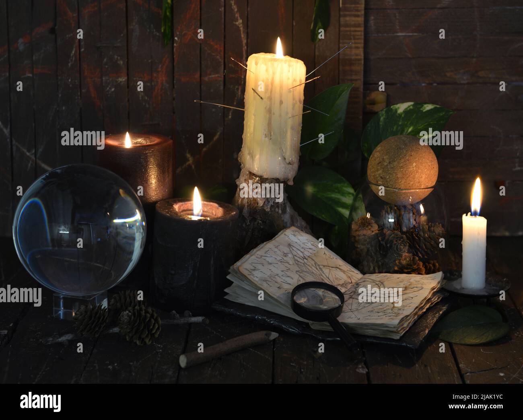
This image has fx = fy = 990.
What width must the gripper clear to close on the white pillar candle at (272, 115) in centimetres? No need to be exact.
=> Roughly 5 centimetres.
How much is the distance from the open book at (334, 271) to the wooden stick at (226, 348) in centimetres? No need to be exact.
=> Roughly 14 centimetres.
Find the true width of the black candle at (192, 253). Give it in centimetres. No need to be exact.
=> Roughly 7 centimetres.
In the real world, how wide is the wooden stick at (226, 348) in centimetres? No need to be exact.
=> Roughly 1 centimetre.
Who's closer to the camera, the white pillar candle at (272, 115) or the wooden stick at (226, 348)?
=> The wooden stick.
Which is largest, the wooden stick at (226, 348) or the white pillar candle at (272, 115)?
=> The white pillar candle.
